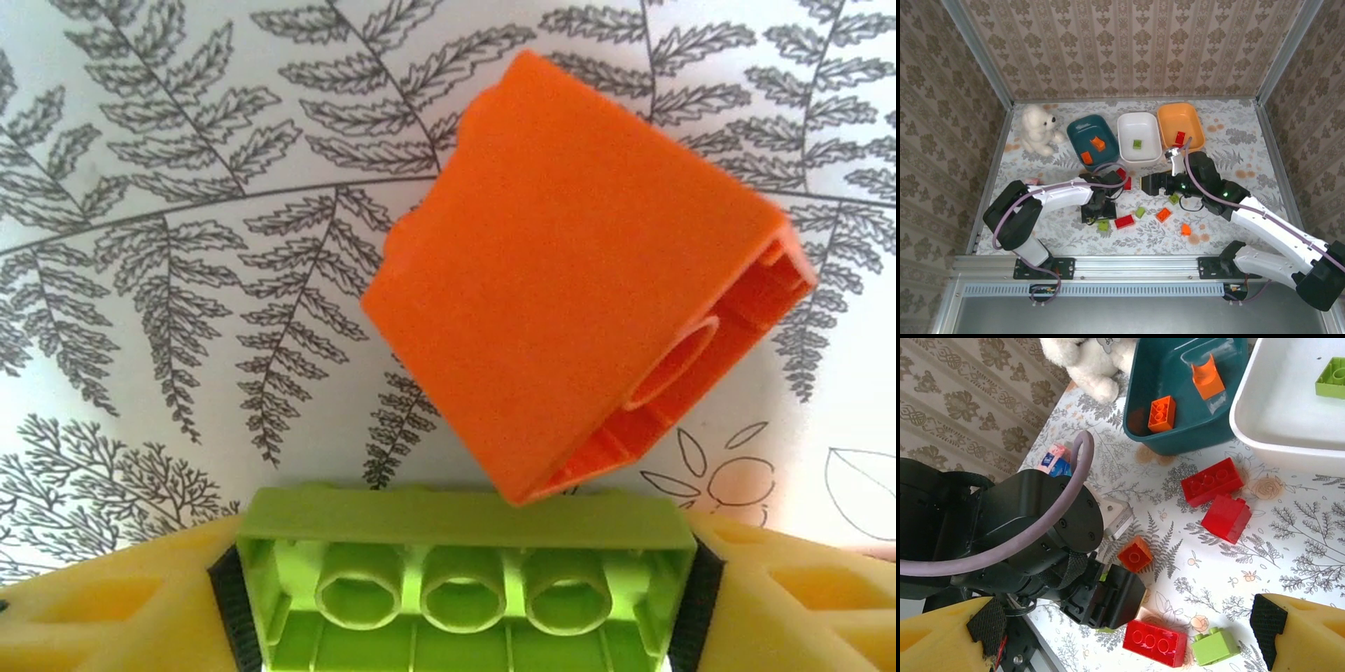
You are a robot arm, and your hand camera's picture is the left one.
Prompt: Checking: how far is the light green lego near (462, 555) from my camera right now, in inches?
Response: 3.2

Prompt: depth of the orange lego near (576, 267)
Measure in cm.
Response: 4.5

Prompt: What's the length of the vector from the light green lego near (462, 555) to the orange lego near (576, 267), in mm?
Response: 53

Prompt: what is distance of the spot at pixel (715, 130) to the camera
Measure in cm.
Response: 6.4

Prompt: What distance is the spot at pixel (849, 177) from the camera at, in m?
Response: 0.066

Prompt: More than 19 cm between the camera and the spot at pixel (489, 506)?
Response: no

